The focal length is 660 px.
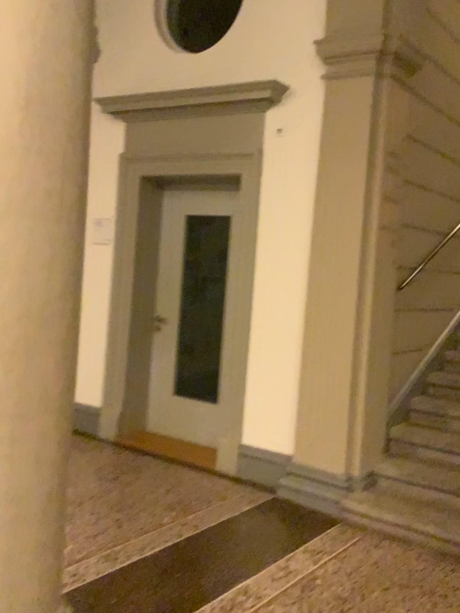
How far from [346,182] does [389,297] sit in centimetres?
81

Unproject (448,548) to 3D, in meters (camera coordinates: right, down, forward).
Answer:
(1.17, 1.29, 3.55)

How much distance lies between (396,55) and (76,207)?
269 cm

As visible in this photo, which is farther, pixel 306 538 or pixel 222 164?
pixel 222 164

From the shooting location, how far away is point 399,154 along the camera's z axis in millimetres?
4186

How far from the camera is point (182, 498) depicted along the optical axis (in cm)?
412

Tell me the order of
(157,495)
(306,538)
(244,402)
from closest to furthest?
(306,538) < (157,495) < (244,402)

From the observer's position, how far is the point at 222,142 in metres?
4.85

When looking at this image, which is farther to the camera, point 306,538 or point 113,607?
point 306,538

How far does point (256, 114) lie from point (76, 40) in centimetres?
262

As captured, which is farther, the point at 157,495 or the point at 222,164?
the point at 222,164

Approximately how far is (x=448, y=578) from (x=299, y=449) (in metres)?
1.41

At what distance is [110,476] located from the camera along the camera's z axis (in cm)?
453

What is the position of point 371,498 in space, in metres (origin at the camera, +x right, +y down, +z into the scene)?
(0.86, 1.16, 4.03)

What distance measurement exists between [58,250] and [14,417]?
569 mm

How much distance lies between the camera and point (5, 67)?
215cm

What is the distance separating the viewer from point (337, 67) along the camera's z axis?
4.12 meters

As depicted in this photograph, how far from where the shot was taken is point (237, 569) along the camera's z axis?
3.22 meters

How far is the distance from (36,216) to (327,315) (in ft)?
8.14

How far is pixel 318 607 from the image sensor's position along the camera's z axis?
2938 millimetres

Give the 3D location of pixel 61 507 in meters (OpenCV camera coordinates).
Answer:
(-0.58, 0.69, 2.33)

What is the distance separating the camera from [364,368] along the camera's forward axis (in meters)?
4.19

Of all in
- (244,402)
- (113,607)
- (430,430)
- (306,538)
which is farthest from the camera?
(244,402)
